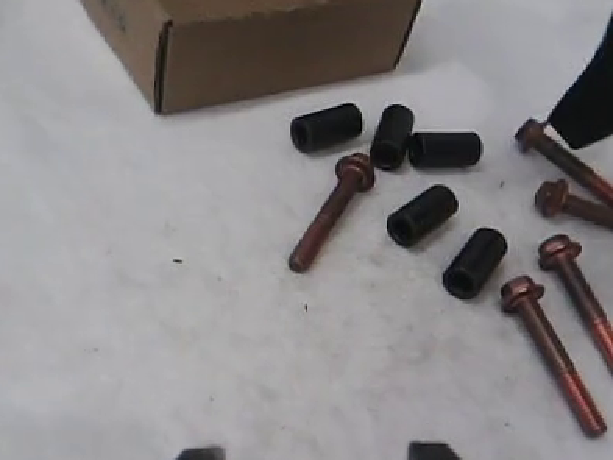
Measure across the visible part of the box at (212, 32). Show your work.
True size ≈ 16.6 cm
Edges: (99, 32), (411, 32)
Size in the image = 411 - 99 = 312 px
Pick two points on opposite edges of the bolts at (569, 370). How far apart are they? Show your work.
True size ≈ 7.2 cm
Edges: (510, 280), (605, 424)
Size in the image = sqrt((605 - 510)^2 + (424 - 280)^2) = 173 px
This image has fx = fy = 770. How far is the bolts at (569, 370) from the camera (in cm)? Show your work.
Distance from the camera = focal length * true size / size in the image = 770 * 7.2 / 173 = 32.0 cm
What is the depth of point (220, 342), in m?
0.302
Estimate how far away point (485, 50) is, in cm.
48.8
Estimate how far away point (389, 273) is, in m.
0.347
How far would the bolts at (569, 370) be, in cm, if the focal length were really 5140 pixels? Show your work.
Distance from the camera = focal length * true size / size in the image = 5140 * 7.2 / 173 = 213.9 cm
